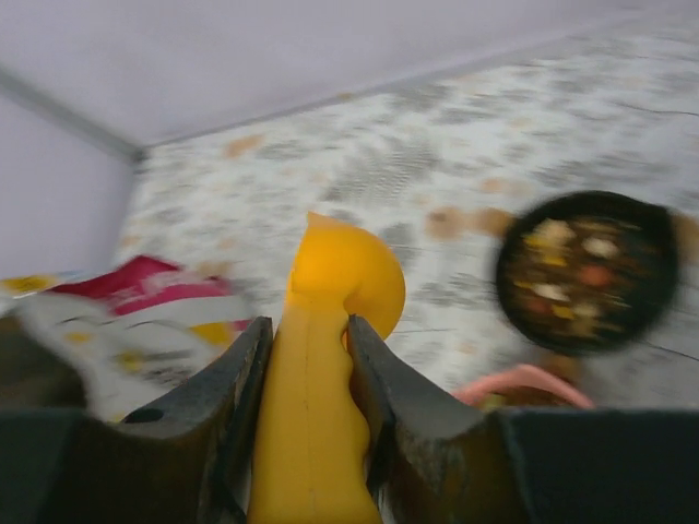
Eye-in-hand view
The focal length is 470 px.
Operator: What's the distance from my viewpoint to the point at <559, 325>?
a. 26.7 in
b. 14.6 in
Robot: b. 14.6 in
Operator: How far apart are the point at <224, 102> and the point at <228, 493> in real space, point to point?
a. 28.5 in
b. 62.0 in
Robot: a. 28.5 in
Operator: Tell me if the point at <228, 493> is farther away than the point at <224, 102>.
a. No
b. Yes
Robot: a. No
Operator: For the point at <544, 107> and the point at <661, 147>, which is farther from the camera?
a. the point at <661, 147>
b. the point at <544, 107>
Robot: b. the point at <544, 107>
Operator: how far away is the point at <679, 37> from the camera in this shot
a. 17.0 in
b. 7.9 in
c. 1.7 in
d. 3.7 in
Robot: a. 17.0 in
